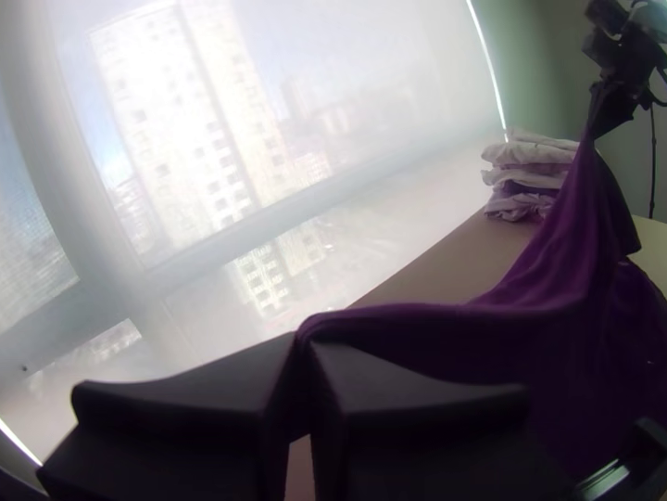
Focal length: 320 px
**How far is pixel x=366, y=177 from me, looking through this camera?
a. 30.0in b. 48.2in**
a

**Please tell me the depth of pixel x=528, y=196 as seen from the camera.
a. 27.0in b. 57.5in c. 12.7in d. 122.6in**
a

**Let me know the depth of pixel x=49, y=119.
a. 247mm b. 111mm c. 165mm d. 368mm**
d

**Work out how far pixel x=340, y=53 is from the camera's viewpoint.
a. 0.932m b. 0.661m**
b

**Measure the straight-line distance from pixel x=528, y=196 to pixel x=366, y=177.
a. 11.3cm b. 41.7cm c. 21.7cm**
b

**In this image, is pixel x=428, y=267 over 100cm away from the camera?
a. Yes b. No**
b

